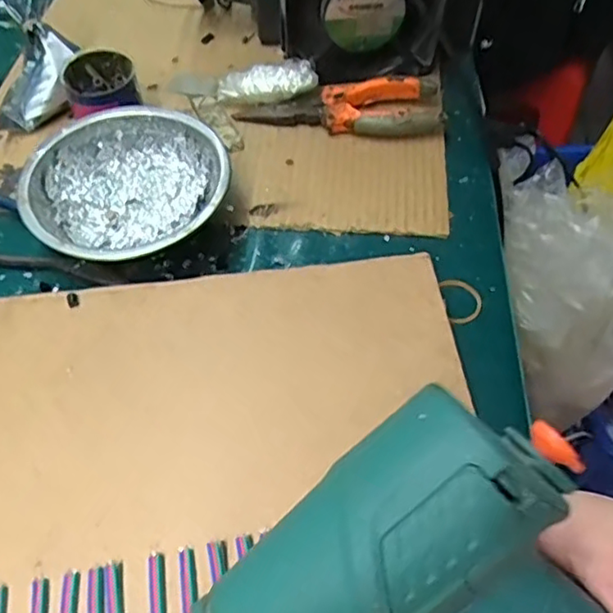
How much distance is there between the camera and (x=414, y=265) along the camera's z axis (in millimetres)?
349

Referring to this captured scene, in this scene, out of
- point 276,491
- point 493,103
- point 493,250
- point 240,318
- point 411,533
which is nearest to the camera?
point 411,533

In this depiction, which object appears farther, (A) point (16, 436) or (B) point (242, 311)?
(B) point (242, 311)

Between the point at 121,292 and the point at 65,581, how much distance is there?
14.9 centimetres

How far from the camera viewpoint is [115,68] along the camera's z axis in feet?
1.508

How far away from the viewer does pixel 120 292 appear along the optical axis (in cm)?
34.1

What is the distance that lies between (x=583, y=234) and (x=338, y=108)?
9.98 inches

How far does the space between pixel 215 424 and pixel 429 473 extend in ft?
0.584

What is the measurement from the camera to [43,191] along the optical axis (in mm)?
397

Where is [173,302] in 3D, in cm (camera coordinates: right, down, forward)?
(-7.2, -0.2, 33.7)

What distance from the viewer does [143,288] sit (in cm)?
34.2

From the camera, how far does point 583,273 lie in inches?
20.95

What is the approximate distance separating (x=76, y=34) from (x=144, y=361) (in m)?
0.394

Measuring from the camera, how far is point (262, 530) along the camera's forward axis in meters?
0.263

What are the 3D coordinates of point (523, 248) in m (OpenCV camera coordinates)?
(0.186, -0.050, 0.534)

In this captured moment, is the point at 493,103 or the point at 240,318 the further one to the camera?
the point at 493,103

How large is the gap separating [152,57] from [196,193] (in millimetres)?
184

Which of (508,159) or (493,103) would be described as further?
(493,103)

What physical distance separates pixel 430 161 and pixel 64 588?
1.129 feet

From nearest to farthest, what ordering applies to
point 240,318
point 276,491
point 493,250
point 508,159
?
point 276,491
point 240,318
point 493,250
point 508,159

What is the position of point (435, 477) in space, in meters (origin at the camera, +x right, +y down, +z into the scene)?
(0.028, 0.037, 0.136)

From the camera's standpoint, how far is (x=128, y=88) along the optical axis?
1.473ft

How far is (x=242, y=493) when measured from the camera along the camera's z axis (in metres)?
0.277
